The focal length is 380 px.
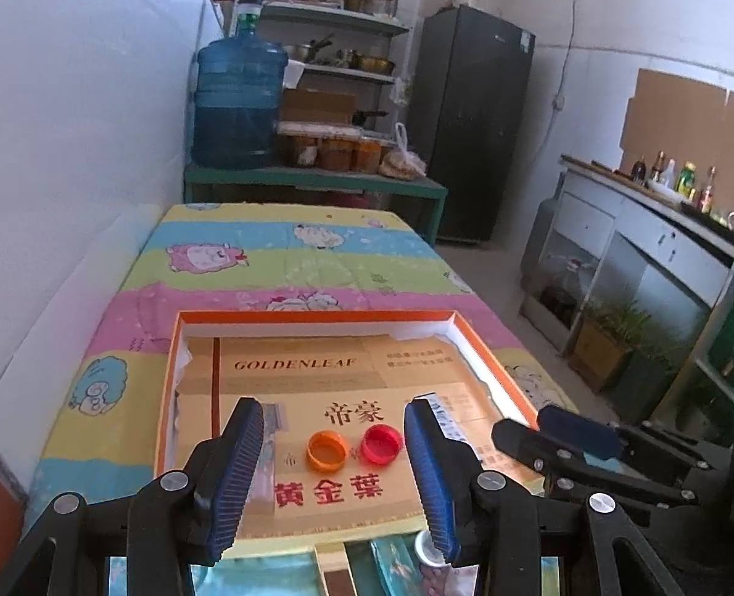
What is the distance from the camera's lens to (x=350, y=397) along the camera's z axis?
31.9cm

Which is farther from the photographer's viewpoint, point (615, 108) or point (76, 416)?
point (615, 108)

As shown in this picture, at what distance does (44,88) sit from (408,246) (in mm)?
612

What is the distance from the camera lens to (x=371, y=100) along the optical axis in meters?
2.225

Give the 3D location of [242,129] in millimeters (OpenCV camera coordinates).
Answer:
(-352, -493, 986)

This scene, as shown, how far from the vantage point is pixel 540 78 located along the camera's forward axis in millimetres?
2015

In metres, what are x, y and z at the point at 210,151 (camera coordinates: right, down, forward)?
(-0.449, -0.433, 0.983)

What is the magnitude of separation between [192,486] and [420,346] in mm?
357

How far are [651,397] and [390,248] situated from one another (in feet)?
3.550

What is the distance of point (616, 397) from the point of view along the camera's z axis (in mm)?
1172

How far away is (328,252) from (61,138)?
433 mm

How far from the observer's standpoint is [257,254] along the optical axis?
1.812 feet

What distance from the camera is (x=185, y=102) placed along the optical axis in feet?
2.723

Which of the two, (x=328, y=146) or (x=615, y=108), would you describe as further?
(x=615, y=108)

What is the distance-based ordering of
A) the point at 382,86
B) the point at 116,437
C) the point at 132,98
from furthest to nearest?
the point at 382,86
the point at 132,98
the point at 116,437

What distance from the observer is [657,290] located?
1277mm

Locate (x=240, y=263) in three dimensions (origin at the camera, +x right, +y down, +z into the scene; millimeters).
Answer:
(-178, -50, 516)

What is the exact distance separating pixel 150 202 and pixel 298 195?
106.4 centimetres

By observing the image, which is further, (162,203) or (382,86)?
(382,86)

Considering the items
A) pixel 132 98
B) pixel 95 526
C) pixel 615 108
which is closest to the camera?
pixel 95 526

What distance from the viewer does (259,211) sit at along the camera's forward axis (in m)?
0.729

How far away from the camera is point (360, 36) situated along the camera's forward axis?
79.42 inches

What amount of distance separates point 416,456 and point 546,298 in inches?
67.53
